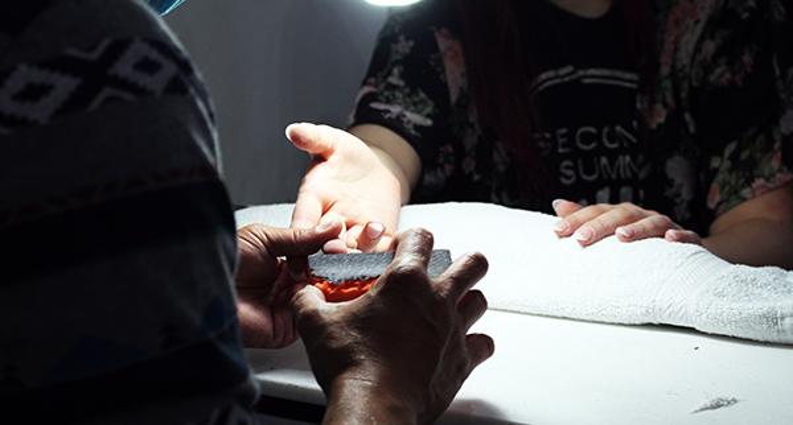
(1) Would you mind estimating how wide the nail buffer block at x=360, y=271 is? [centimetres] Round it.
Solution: 3 cm
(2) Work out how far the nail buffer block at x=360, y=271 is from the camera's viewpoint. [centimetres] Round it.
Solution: 101 cm
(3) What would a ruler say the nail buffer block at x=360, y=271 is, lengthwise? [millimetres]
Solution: 95 mm
